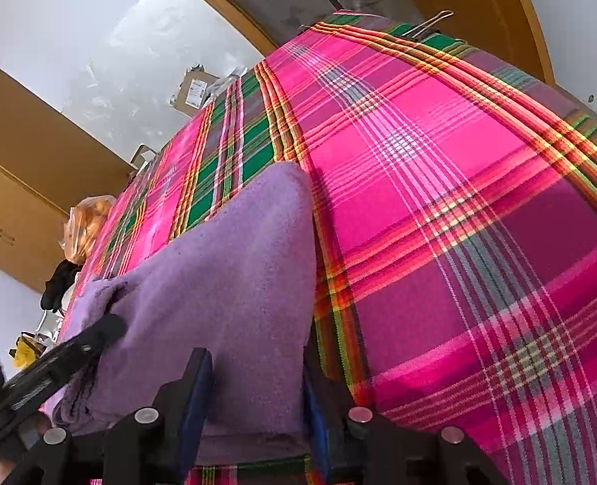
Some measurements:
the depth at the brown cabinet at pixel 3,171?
About 843 mm.
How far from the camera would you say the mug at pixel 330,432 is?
No mug visible.
